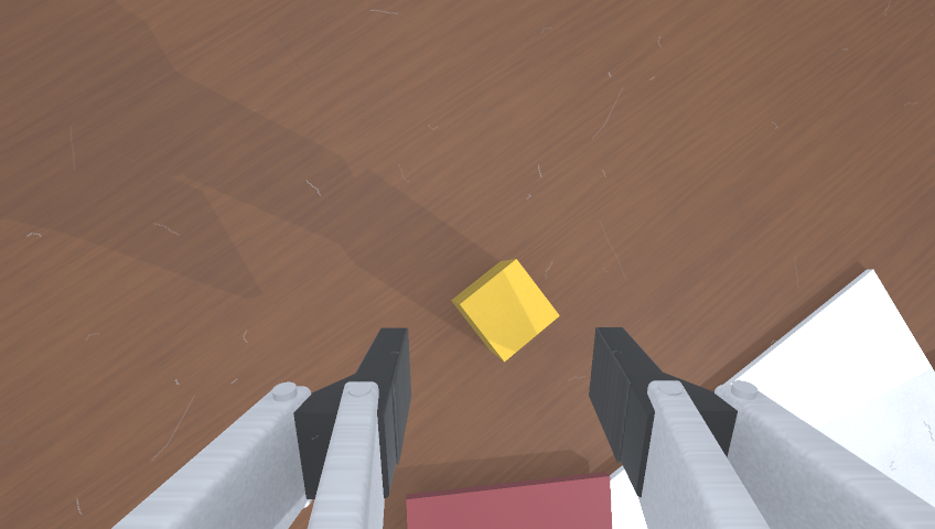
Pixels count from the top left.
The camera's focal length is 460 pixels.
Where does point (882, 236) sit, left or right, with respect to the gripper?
right
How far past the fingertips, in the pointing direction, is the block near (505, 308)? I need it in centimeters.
1.3
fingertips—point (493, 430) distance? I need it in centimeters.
4.1
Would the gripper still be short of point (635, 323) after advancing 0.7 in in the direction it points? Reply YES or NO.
YES
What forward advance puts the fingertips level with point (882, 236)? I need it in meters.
0.063
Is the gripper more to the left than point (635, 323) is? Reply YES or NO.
YES
